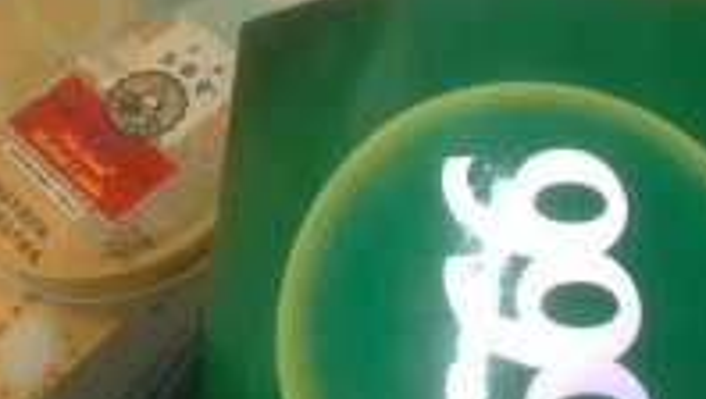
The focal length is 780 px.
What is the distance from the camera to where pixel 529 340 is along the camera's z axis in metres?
0.067

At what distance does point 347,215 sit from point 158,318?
0.084 feet

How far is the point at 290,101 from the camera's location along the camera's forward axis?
0.276 ft

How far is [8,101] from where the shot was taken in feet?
0.659

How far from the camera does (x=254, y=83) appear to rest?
0.088 meters

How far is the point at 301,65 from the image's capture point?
8.6 cm

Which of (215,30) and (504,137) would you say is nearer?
(504,137)

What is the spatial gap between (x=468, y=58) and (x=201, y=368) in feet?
0.133

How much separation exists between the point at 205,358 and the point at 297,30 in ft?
0.120

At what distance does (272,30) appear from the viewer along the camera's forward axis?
0.295ft

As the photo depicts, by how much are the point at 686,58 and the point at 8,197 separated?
0.520 ft

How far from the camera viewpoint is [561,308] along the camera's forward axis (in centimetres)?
6.7

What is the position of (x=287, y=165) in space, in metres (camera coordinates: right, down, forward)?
(-0.006, -0.003, 0.081)

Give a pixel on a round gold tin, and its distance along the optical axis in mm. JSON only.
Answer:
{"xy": [83, 179], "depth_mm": 191}

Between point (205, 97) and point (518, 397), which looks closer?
point (518, 397)

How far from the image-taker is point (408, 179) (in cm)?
7.5

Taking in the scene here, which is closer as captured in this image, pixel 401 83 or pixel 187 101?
pixel 401 83

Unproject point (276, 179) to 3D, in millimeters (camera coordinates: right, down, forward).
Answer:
(-7, -2, 81)

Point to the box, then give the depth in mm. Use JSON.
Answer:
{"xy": [540, 386], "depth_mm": 65}
